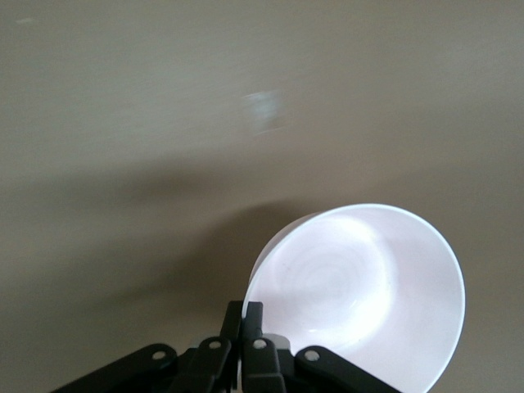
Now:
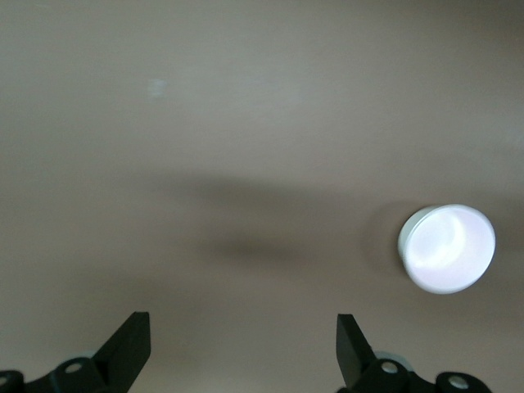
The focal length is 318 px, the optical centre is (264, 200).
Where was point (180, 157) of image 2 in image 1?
[335, 199]
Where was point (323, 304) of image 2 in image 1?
out of view
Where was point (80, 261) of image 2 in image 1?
out of view
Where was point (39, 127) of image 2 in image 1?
[97, 241]
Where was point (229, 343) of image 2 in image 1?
out of view
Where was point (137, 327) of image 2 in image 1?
on the gripper
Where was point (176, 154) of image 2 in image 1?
[329, 197]
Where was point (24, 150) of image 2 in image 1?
[82, 290]
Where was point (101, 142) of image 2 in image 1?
[210, 223]
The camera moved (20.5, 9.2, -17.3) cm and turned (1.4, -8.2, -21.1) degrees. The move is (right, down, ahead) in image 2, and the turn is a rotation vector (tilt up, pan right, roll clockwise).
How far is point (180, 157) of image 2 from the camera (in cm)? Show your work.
Match in image 1: (335, 199)
Lens distortion: small
With the camera's turn undone = (335, 199) rotated by (-1.4, 8.2, 21.1) degrees = (378, 242)
Parallax in x = 378 - 180 = 198 px
Pixels from centre = 378 - 264 = 114 px
Depth = (focal length × move right - pixels from centre × move ahead) / parallax = (318 × 20.5 - 114 × (-17.3)) / 198 = (6519 - (-1972.2)) / 198 = 8491.2 / 198 = 42.9 cm
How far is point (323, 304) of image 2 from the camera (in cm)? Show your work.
Match in image 1: out of view, so can't triangulate
Depth ≈ 47.9 cm
